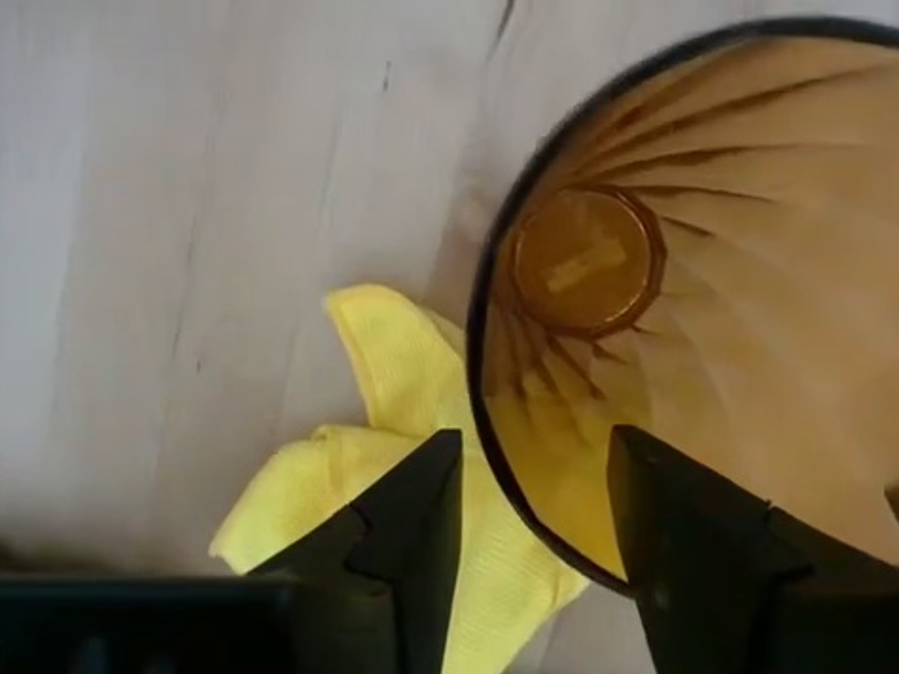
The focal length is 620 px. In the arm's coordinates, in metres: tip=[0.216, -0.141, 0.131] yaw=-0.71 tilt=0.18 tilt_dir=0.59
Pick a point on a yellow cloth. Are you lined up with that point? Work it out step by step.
Yellow cloth: pixel (517, 584)
Going straight down, the gripper lands at: (476, 334)
Gap right in the image: about 0.008 m
Gap up in the image: about -0.064 m
Image right, in the arm's axes = (cos(yaw), sin(yaw)) = (cos(-0.71), sin(-0.71)) = (0.758, -0.652)
Image up, in the arm's axes = (-sin(yaw), cos(yaw)) = (0.652, 0.758)
Move = gap right * image right + gap up * image up = 0.008 * (0.758, -0.652) + (-0.064) * (0.652, 0.758) = (-0.036, -0.054) m
New position = tip + move = (0.216, -0.141) + (-0.036, -0.054) = (0.180, -0.195) m
Distance to move = sqrt((-0.036)^2 + (-0.054)^2) = 0.065 m
Lined up (within 0.02 m)? 0.065 >= 0.02, so no
